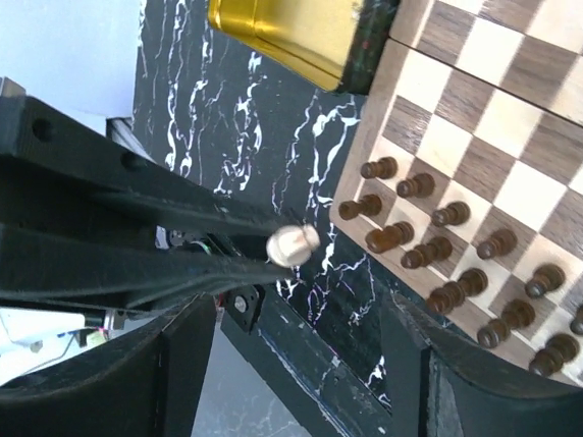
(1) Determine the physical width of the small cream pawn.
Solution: 2.4 cm
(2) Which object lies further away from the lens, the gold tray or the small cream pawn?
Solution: The gold tray
